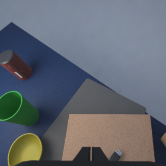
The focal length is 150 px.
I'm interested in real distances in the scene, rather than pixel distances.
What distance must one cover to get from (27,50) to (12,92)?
0.327m

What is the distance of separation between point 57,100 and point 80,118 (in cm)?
13.5

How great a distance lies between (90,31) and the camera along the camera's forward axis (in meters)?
1.595

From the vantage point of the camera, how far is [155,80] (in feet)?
3.666

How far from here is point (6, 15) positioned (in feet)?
7.478

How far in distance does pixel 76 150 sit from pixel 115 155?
0.348 ft

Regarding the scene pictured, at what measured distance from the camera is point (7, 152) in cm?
50.8

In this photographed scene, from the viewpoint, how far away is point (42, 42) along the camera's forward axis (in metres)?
1.735

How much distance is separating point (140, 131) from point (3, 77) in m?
0.605

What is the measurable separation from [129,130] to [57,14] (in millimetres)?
1878

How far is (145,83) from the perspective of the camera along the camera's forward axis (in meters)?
1.129

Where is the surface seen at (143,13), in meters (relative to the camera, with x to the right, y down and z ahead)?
(0.616, -0.714, 1.507)

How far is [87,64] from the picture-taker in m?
1.392

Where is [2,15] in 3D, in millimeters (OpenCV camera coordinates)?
(-1169, -984, 2305)

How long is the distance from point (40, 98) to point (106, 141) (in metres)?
0.297

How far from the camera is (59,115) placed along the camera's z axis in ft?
1.688

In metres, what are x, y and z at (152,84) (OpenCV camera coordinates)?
(0.523, 0.015, 1.107)

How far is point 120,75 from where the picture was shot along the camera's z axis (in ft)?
4.027

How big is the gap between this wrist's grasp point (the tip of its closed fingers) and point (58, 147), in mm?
356
